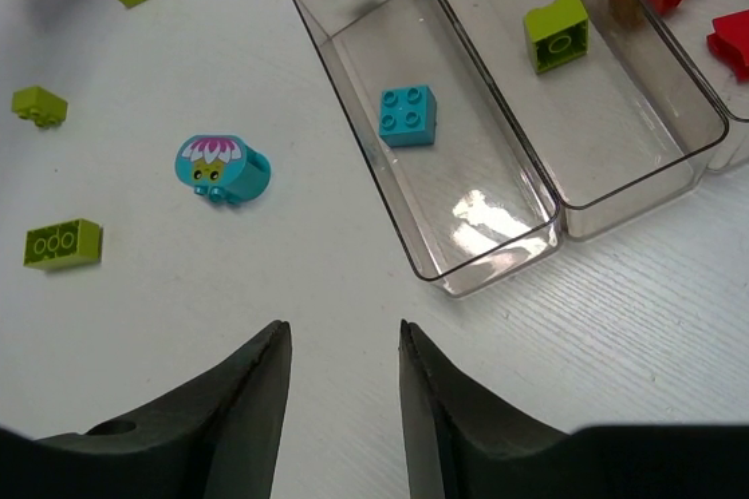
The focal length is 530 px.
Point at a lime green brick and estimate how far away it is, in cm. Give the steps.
Position in the image: (558, 27)
Opposite edges: (528, 44), (587, 19)
Apparent size = √((587 − 528)² + (44 − 19)²) = 64 px
Physical size ≈ 3.4 cm
Distance = focal length × physical size / apparent size = 530 × 3.4 / 64 = 28.2 cm
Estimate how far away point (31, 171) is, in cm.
49.5
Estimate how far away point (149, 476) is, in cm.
5.5
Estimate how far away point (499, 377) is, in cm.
30.2
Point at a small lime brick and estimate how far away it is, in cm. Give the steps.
Position in the image: (36, 105)
Opposite edges: (32, 120), (47, 91)
Apparent size = √((47 − 32)² + (120 − 91)²) = 33 px
Physical size ≈ 2.9 cm
Distance = focal length × physical size / apparent size = 530 × 2.9 / 33 = 46.6 cm
